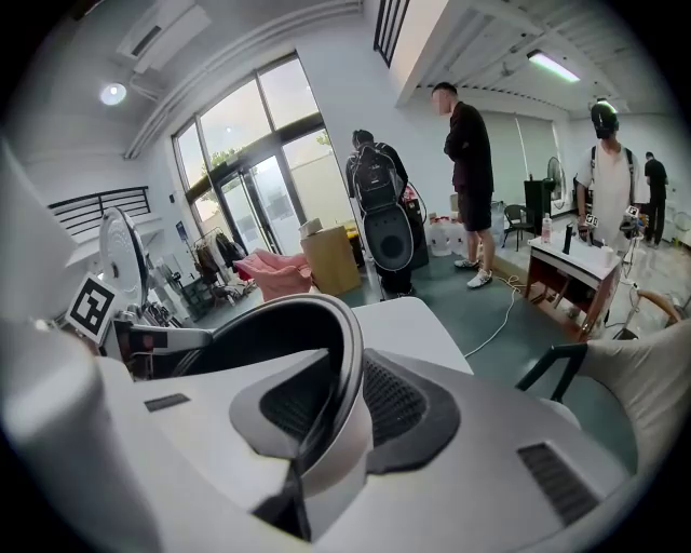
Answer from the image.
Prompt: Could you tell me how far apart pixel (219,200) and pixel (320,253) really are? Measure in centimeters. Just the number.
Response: 281.7

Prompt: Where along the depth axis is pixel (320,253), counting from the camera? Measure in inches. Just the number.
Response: 70.5

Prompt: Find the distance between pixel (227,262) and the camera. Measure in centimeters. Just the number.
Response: 271.2

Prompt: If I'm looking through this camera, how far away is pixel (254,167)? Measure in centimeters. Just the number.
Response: 257.8

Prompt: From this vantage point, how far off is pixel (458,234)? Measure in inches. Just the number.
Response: 75.6

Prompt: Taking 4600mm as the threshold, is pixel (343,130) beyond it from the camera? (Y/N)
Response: N

